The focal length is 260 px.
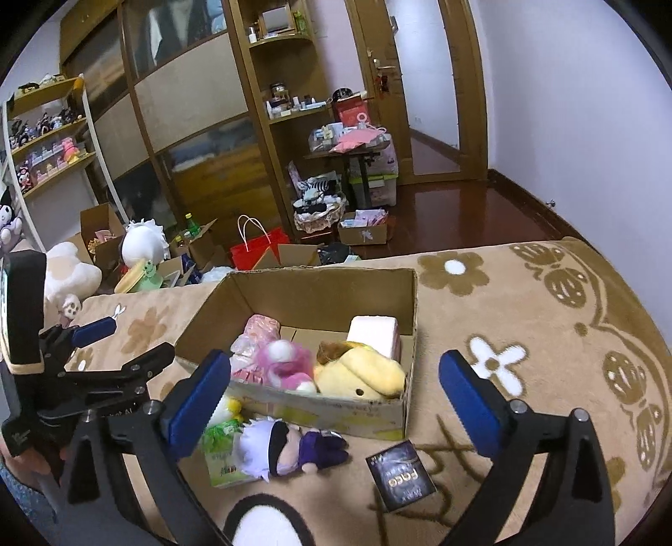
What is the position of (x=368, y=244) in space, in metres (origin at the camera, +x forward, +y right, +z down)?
(1.287, 0.165, -0.172)

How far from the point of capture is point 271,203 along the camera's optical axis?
140.7 centimetres

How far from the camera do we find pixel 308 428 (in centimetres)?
25.1

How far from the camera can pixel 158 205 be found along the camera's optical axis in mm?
1434

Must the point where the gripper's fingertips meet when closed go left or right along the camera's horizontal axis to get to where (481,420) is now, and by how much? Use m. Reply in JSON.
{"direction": "right", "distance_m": 0.047}

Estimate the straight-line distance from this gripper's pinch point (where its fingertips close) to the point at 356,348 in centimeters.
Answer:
8.8

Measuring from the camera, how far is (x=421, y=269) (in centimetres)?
40.7

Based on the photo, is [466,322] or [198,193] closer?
[466,322]

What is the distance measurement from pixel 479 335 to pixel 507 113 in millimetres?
1855

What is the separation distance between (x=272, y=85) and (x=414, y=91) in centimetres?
100.5

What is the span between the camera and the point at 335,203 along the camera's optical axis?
1291 millimetres

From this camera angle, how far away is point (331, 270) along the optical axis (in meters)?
0.28

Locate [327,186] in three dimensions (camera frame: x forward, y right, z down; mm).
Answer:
(1324, -39, -492)

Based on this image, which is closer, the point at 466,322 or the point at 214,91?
the point at 466,322

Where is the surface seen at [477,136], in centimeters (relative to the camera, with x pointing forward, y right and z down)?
(154.8, 109.4, -109.4)

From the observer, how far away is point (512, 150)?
1355 millimetres

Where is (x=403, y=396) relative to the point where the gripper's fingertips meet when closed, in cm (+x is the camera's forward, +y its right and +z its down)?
(2.8, 4.5, 4.2)

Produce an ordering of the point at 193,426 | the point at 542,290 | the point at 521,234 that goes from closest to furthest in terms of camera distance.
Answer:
the point at 193,426 → the point at 542,290 → the point at 521,234

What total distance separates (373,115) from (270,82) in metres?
0.75

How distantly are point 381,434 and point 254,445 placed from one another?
0.396ft

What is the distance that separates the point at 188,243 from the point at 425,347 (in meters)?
1.14

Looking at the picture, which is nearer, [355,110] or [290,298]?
[290,298]

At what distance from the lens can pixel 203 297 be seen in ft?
1.61

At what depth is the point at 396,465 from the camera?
7.29 inches

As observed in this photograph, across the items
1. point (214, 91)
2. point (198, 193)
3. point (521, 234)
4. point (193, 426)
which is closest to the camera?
point (193, 426)

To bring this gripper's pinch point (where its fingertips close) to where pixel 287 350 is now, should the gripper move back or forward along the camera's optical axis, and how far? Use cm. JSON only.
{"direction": "forward", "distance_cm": 8.4}

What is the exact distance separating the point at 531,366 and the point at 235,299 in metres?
0.39
